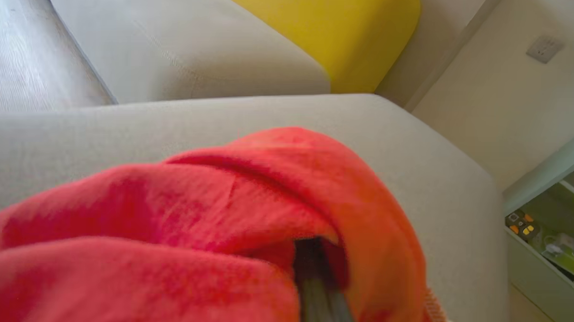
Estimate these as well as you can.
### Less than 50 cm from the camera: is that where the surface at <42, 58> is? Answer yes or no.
no

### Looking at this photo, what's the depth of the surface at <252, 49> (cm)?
I'd estimate 53.3 cm.

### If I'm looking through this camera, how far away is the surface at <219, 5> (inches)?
Looks like 25.3 in.

